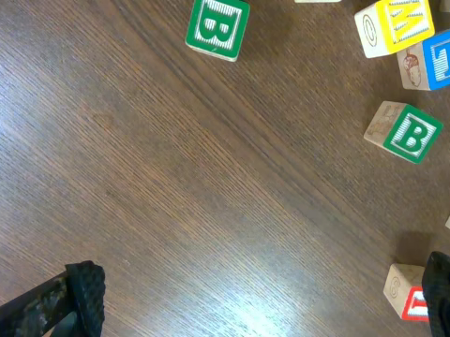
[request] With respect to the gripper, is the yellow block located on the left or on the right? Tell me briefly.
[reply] Right, I think.
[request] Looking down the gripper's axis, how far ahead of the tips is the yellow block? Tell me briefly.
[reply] I'd say 123 mm.
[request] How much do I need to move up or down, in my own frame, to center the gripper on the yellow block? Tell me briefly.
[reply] Just 76 mm up.
